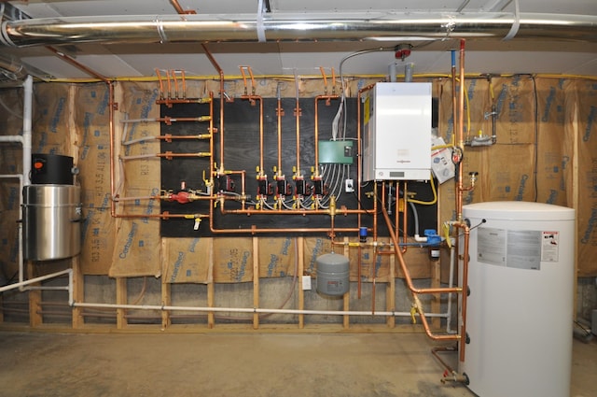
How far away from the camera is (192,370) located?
76.6 inches

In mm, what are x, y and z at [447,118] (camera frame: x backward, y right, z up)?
(-2424, 1436, 774)

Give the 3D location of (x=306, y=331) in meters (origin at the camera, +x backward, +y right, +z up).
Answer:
(-2.43, 0.08, -1.28)

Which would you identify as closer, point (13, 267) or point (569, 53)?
point (569, 53)

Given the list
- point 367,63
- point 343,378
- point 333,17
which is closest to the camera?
point 333,17

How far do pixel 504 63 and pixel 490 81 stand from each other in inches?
7.9

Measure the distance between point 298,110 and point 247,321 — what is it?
2126 millimetres

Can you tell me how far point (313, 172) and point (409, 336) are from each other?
1.79 metres

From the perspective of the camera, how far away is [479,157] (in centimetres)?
241

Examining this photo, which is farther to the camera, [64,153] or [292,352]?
[64,153]

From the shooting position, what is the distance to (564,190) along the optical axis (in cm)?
243

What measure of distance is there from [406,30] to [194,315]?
294cm

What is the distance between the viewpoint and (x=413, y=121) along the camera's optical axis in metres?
1.95

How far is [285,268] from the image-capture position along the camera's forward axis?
2.48 meters

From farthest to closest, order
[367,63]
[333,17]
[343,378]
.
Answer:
[367,63]
[343,378]
[333,17]

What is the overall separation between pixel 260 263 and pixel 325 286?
28.3 inches

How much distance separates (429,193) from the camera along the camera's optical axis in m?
2.44

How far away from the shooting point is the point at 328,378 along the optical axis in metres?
1.86

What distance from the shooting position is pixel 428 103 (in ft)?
6.38

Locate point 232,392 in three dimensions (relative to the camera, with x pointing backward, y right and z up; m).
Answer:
(-1.74, -0.46, -1.34)

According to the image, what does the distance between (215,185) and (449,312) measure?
2.50 metres

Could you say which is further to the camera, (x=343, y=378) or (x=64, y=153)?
(x=64, y=153)

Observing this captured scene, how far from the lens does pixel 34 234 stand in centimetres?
213
